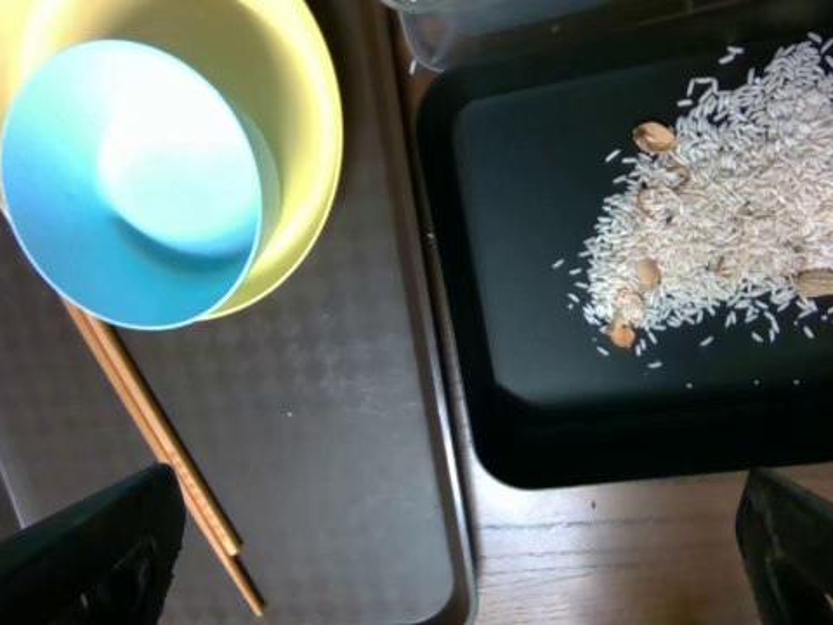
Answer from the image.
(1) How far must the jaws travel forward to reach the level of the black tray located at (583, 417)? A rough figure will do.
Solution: 17 centimetres
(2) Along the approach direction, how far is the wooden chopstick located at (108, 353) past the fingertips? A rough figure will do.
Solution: 20 centimetres
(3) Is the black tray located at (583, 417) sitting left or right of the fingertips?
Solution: Right
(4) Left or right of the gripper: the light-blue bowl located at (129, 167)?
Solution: Left
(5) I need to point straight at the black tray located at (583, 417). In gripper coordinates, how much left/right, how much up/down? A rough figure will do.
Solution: Right by 7 centimetres and down by 10 centimetres
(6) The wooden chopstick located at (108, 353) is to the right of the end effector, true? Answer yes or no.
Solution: No
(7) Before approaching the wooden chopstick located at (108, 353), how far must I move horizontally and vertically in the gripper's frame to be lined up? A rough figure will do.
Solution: Left by 19 centimetres and down by 8 centimetres
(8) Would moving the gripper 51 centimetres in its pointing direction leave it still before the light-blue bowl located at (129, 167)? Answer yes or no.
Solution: No
